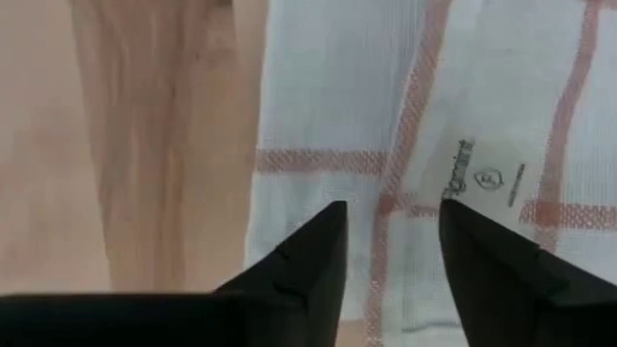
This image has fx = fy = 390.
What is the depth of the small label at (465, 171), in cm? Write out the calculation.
Physical size ≈ 3.2 cm
Edges: (429, 162), (529, 189)
Size in the image = √((529 − 429)² + (189 − 162)²) = 104 px
Depth = focal length × physical size ÷ size in the image = 390 × 3.2 ÷ 104 = 12.0 cm
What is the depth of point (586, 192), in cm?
11.8
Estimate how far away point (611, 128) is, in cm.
11.5
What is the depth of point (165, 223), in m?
0.119
